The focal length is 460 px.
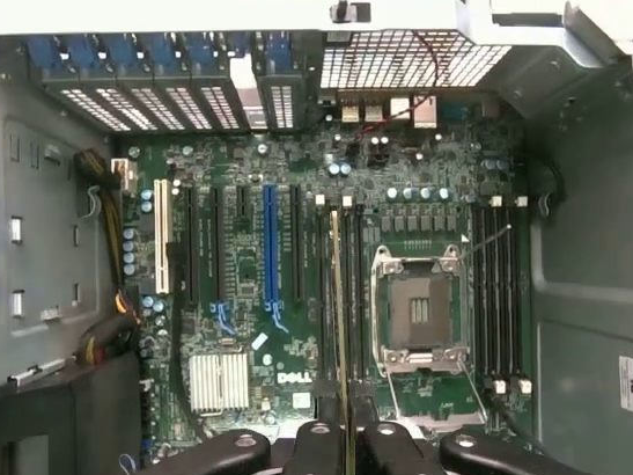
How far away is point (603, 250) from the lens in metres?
0.280

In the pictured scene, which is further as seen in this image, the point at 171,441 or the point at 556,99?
the point at 171,441

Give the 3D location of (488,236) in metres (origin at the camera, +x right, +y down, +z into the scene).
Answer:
(0.138, 0.000, 0.363)

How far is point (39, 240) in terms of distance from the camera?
0.257 metres

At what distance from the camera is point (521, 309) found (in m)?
0.362

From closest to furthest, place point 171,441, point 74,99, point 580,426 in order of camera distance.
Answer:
point 74,99 < point 580,426 < point 171,441

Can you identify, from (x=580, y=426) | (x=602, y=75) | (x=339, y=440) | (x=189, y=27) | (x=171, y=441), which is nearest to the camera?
(x=339, y=440)

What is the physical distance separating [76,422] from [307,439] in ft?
0.640

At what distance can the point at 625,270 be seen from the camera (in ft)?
0.853

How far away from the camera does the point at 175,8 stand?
0.696 ft

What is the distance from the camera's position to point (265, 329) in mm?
355

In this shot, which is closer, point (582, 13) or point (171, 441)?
point (582, 13)

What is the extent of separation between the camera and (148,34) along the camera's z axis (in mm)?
234

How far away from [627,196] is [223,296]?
0.906 feet

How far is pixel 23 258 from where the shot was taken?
0.793 feet

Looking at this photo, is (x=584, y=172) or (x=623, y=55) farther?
(x=584, y=172)

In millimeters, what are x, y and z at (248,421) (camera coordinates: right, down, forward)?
(-53, 143, 350)

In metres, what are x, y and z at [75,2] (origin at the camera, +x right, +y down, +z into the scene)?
(-0.110, -0.107, 0.211)

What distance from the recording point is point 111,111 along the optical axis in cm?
30.5

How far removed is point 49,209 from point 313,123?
19.7 centimetres

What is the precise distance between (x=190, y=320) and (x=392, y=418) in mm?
177

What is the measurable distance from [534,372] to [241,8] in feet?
1.087

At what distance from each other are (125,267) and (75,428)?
0.137m
